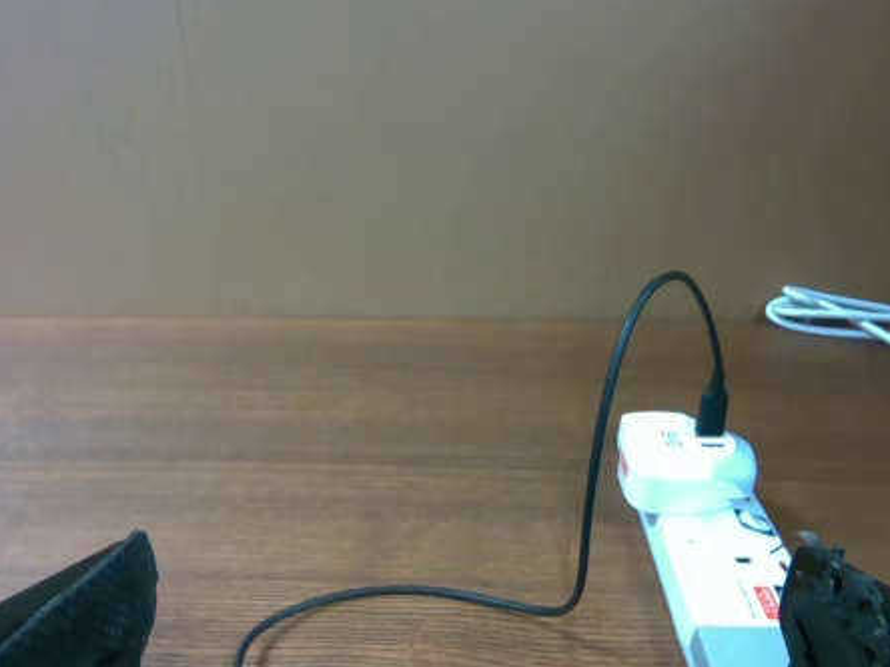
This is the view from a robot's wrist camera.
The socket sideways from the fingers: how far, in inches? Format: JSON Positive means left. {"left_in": -4.7}
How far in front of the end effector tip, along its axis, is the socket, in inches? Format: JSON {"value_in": 6.8}
